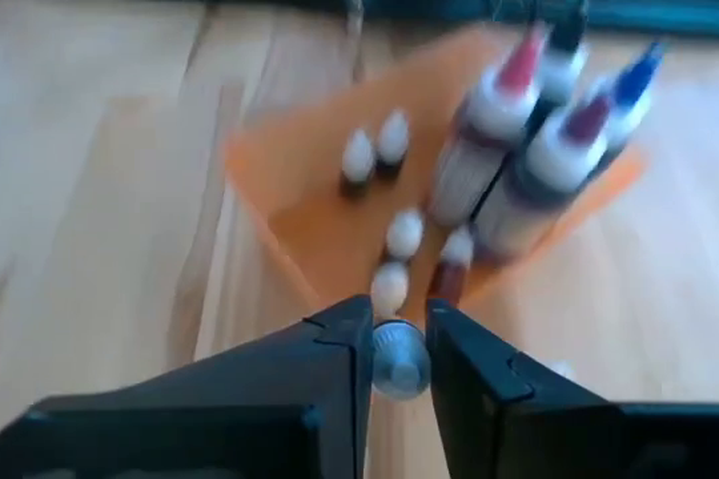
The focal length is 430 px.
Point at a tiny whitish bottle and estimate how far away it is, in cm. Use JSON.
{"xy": [396, 363], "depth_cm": 9.1}
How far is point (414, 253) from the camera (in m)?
0.247
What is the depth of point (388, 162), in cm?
25.3
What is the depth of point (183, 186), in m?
0.255
